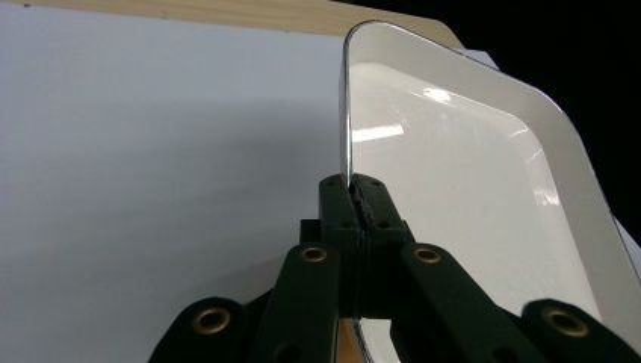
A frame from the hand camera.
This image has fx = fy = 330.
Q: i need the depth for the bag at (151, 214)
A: Can't see any bag.
